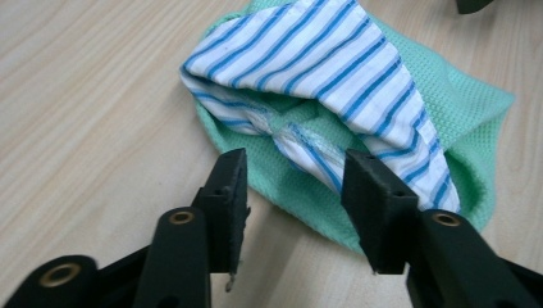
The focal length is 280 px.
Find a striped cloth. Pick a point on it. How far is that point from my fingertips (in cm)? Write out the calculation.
Where the fingertips would meet: at (296, 170), depth ≈ 11.2 cm
Striped cloth: at (307, 50), depth ≈ 13.4 cm
Forward = object depth − fingertip depth = 13.4 − 11.2 = 2.2 cm
Right of the fingertips ≈ 0.8 cm
Down from the fingertips ≈ -5.6 cm
Total distance = √(forward² + right² + down²) = √(2.2² + 0.8² + (-5.6)²) = 6.1 cm
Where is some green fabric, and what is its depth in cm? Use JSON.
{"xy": [468, 104], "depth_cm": 14.7}
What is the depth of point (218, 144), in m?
0.143
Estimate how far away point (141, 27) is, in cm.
17.9
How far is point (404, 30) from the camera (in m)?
0.195
